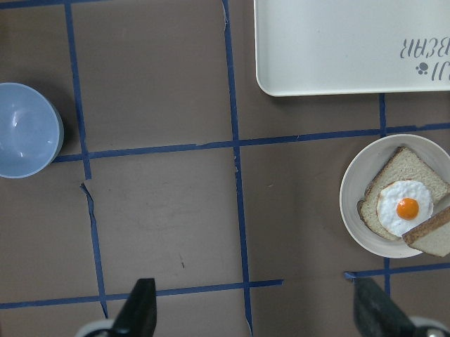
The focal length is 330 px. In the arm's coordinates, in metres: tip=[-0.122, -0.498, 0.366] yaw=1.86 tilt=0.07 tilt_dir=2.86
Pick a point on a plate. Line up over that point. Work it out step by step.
Plate: at (363, 168)
Going straight down, the gripper lands at: (227, 193)
Gap right in the picture ≈ 0.218 m
Gap up in the picture ≈ 0.035 m
Picture right, in the arm's axes = (cos(yaw), sin(yaw)) = (cos(1.86), sin(1.86)) = (-0.285, 0.958)
Picture up, in the arm's axes = (-sin(yaw), cos(yaw)) = (-0.958, -0.285)
Move = gap right × picture right + gap up × picture up = 0.218 × (-0.285, 0.958) + 0.035 × (-0.958, -0.285) = (-0.096, 0.199) m
Goal = tip + move = (-0.122, -0.498) + (-0.096, 0.199) = (-0.218, -0.299) m
Length of the move = √((-0.096)² + 0.199²) = 0.221 m
Already lined up (within 0.02 m)? 0.221 ≥ 0.02, so no
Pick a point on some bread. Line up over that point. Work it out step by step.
Bread: at (403, 166)
Going straight down, the gripper lands at: (227, 193)
Gap right in the picture ≈ 0.277 m
Gap up in the picture ≈ 0.038 m
Picture right, in the arm's axes = (cos(yaw), sin(yaw)) = (cos(1.86), sin(1.86)) = (-0.285, 0.958)
Picture up, in the arm's axes = (-sin(yaw), cos(yaw)) = (-0.958, -0.285)
Move = gap right × picture right + gap up × picture up = 0.277 × (-0.285, 0.958) + 0.038 × (-0.958, -0.285) = (-0.115, 0.255) m
Goal = tip + move = (-0.122, -0.498) + (-0.115, 0.255) = (-0.237, -0.243) m
Length of the move = √((-0.115)² + 0.255²) = 0.280 m
Already lined up (within 0.02 m)? 0.280 ≥ 0.02, so no
